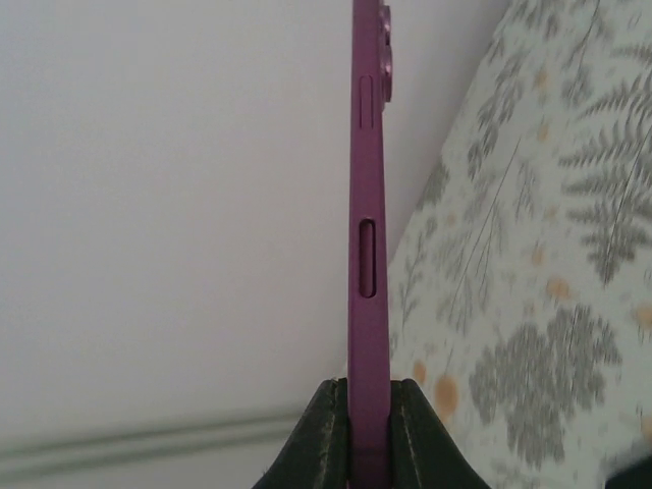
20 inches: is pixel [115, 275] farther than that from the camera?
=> no
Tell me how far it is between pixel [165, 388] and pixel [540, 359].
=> The segment joining pixel [165, 388] and pixel [540, 359] has a length of 14.3 inches.
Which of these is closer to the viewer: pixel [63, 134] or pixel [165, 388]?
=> From the camera's viewpoint, the closer of pixel [63, 134] and pixel [165, 388] is pixel [63, 134].
